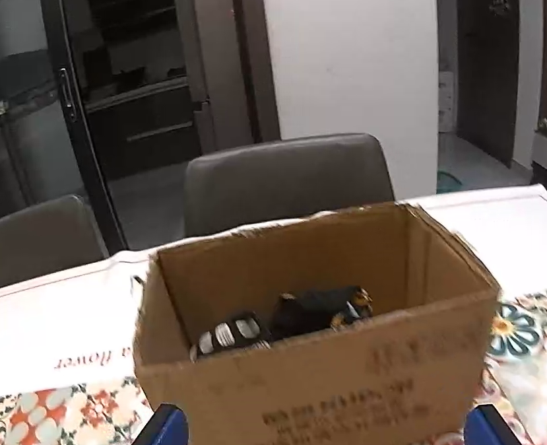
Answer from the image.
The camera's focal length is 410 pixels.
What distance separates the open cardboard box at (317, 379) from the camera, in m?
0.227m.
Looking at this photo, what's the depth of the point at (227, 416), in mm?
Looks like 232mm.
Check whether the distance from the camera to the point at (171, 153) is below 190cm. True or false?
false
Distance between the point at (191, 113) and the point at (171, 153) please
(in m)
The distance is about 0.383m.
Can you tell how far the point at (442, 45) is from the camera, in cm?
It's about 326.4cm away.
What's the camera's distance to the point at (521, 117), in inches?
It's about 94.8in away.
